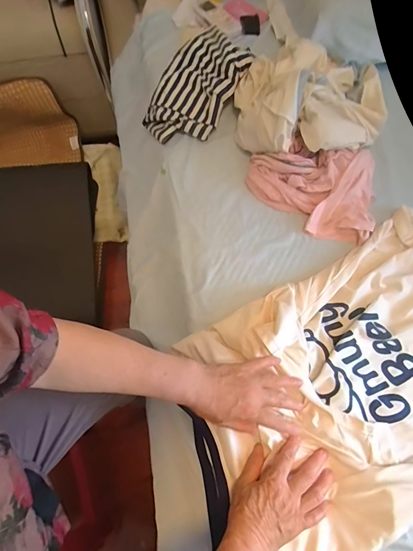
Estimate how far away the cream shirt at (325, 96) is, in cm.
60.5
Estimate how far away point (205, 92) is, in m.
0.66
